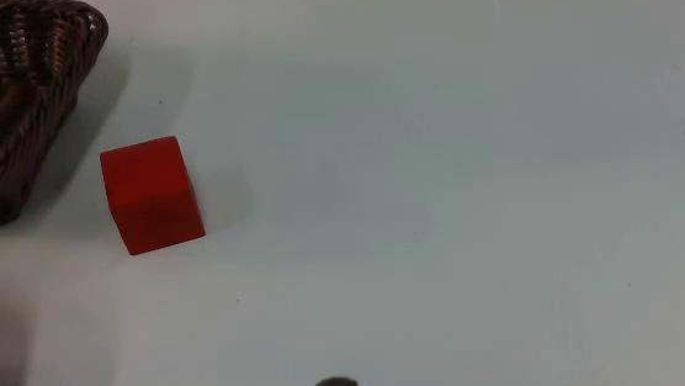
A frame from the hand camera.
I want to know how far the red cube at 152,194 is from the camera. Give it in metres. 0.46
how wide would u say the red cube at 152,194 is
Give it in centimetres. 5
